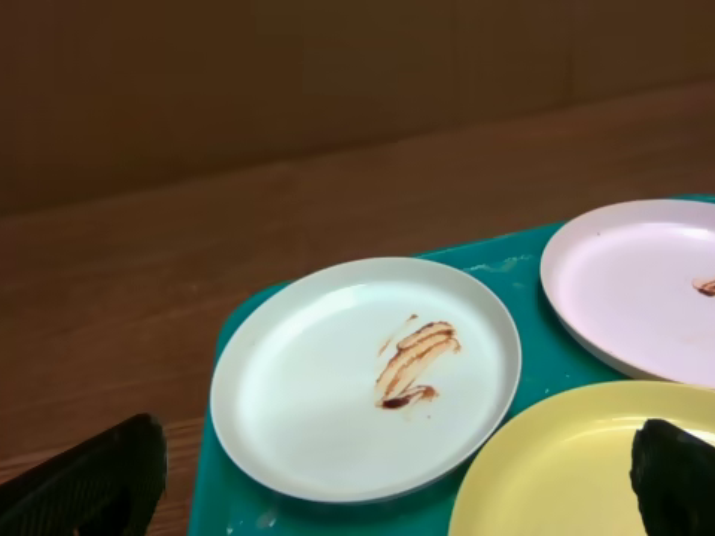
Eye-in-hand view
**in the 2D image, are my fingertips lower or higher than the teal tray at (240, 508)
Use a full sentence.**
In the 2D image, the fingertips appear higher than the teal tray at (240, 508).

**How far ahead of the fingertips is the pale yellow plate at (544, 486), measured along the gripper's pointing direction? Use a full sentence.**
The pale yellow plate at (544, 486) lies ahead of the gripper tips, along the gripper axis, by 8.6 centimeters.

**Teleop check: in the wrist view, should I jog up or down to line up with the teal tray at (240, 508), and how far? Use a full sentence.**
Measured in the wrist cam image, the teal tray at (240, 508)'s vertical distance from the end effector's aim line is 14.5 centimeters down.

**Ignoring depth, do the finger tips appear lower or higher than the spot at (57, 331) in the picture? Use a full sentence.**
In the picture, the finger tips appear lower than the spot at (57, 331).

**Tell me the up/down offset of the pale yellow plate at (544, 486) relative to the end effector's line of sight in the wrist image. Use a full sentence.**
The tool-frame vertical offset from the gripper line to the pale yellow plate at (544, 486) comes out to 11.7 centimeters down.

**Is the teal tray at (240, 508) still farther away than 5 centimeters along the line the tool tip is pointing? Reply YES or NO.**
YES.

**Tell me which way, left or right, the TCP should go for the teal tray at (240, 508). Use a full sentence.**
To reach the teal tray at (240, 508), the hand has to go left.

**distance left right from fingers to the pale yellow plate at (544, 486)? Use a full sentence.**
Seen from the wrist camera, the pale yellow plate at (544, 486) is offset from the fingertips by 6.8 centimeters right.

